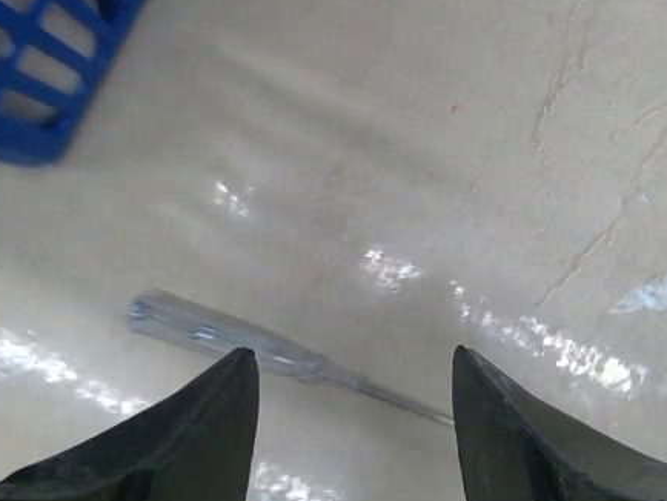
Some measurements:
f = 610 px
Tell me the distance between the camera and the point at 401,431.
8.4 inches
Measure how far the point at 534,426 and the point at 371,116 are from each other.
6.1 inches
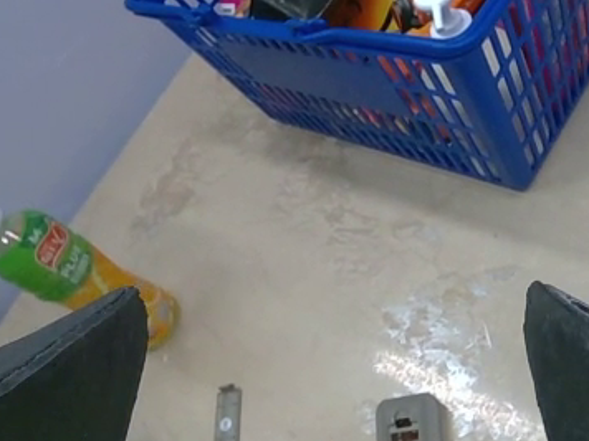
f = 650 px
Tell me the distance between the camera and the point at 392,346.
20.4 inches
Measure how far the point at 449,385 and the point at 368,141 are from each other.
9.9 inches
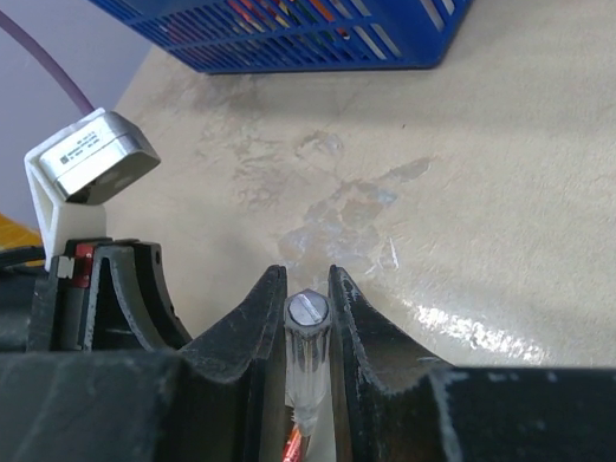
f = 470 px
Tell me the distance between the camera and the point at 138,121.
23.5 inches
Measure how far the point at 311,85 and the point at 518,233 are from each other.
8.9 inches
